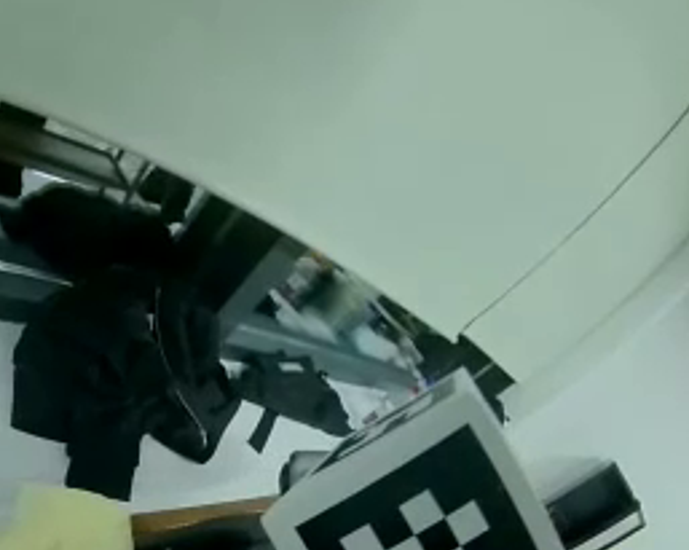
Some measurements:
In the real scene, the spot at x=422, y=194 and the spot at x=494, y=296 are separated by 64.9 cm, point to point.
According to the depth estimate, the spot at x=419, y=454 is 10.0 cm from the camera.
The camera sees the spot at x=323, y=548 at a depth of 9.1 cm.
